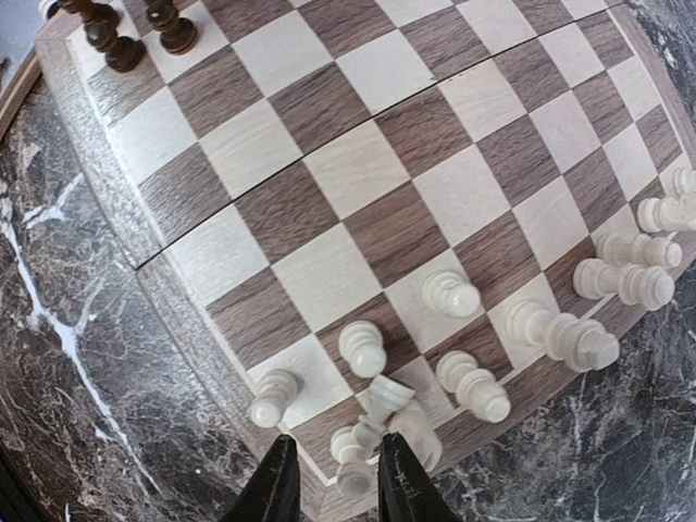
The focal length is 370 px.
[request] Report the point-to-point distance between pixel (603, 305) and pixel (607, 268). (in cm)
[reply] 2.8
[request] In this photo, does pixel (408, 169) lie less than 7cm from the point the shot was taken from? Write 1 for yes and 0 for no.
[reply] 0
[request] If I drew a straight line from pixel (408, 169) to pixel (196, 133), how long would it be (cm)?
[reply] 8.2
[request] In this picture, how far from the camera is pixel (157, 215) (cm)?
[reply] 13.3
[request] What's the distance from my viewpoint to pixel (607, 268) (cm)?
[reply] 12.4
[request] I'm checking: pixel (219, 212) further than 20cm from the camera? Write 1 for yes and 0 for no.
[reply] 0
